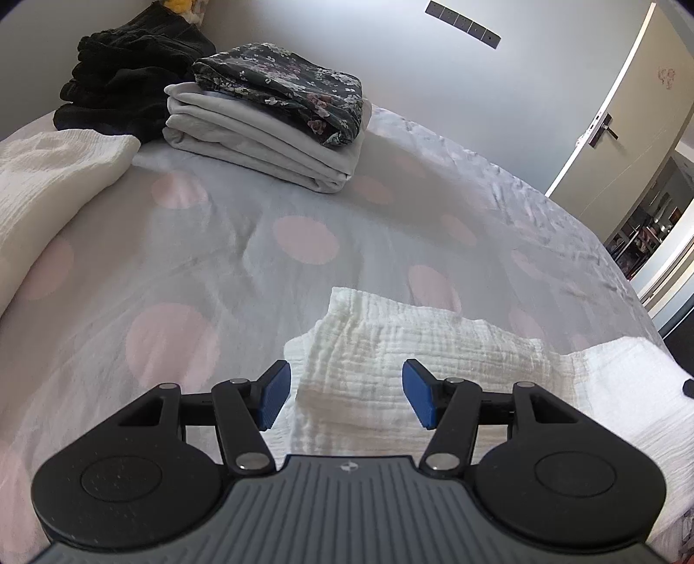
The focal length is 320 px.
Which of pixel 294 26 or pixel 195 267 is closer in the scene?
pixel 195 267

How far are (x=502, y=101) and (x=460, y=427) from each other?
2041 millimetres

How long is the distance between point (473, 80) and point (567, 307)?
5.303 feet

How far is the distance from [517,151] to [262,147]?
1.898 metres

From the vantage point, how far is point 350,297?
0.747ft

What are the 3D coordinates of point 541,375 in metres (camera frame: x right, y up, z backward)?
(0.177, -0.080, -0.250)

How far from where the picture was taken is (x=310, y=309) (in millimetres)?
275

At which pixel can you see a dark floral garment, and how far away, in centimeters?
[286,87], 32.6 centimeters

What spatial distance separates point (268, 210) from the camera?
0.345 m

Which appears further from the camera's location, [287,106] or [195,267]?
[287,106]

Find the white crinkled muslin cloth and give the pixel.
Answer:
(434, 347)

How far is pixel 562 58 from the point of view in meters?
1.217

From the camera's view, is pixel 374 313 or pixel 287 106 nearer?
pixel 374 313

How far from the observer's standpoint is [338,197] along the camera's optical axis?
41.4 cm

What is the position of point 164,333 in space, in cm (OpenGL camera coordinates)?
(-13.4, -3.3, -20.7)

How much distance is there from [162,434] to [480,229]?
56.9 cm

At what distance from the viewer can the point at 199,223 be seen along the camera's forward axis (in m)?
0.291

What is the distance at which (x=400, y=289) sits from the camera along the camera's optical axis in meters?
0.338

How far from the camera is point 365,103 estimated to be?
0.533 meters
